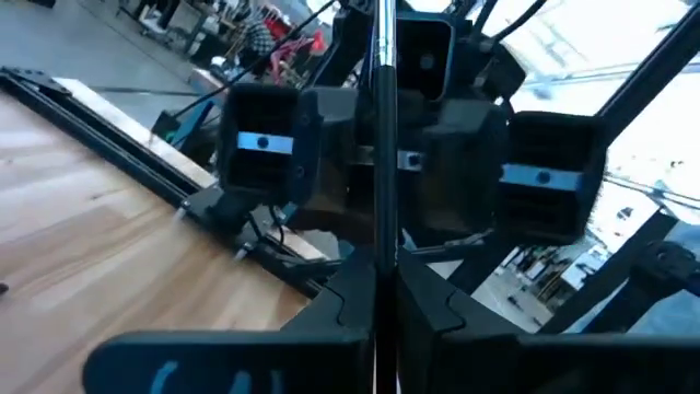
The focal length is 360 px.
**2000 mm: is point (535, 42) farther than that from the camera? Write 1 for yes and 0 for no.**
1

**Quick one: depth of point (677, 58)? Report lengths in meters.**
0.438 m.

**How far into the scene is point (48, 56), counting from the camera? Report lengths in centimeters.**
258.5 cm.

